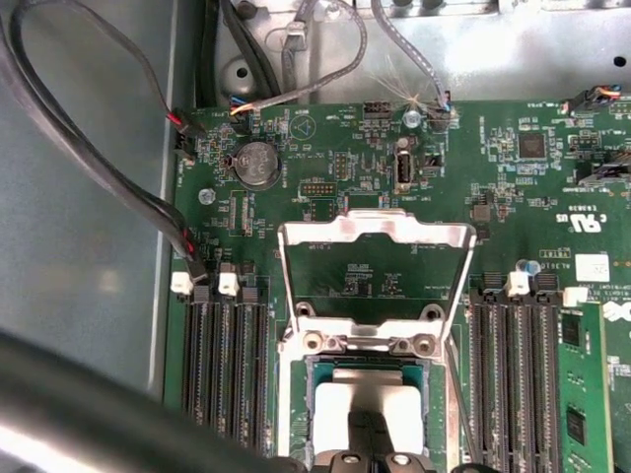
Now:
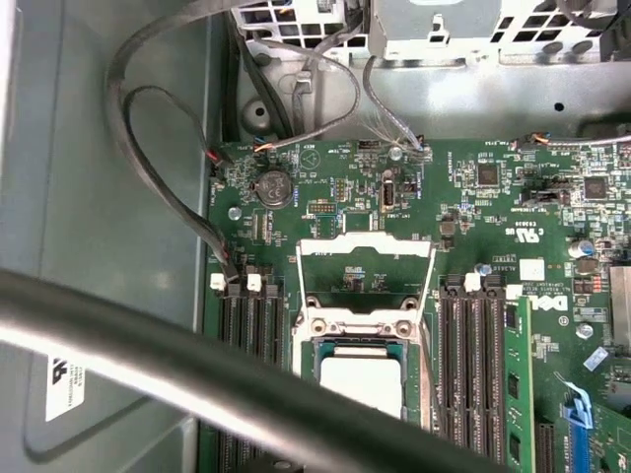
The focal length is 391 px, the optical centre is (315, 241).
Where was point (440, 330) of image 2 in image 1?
[471, 347]
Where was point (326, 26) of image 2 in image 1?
out of view
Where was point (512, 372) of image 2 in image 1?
[573, 406]
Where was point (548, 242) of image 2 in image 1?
[613, 232]
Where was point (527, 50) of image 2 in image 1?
out of view
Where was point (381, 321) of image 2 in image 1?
[394, 335]
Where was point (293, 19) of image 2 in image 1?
out of view
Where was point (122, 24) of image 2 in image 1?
out of view
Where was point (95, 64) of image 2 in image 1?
out of view
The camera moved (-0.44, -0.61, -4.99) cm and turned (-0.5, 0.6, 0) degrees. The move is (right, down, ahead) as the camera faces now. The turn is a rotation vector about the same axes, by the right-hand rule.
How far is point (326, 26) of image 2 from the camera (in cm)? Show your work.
Same point in image 1: out of view, so can't triangulate
Depth ≈ 22.1 cm
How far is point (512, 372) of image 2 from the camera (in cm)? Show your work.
Same point in image 1: (573, 406)
Lens distortion: small
Corrected for the turn = (573, 406) rotated by (0.5, -0.6, 0) degrees = (566, 401)
Disparity in x = 566 - 512 = 54 px
Pixels from centre = 566 - 315 = 251 px
Depth = (focal length * move right - pixels from centre * move ahead) / disparity = (391 * (-0.44) - 251 * (-4.99)) / 54 = (-172.04 - (-1252.49)) / 54 = 1080.45 / 54 = 20.0 cm
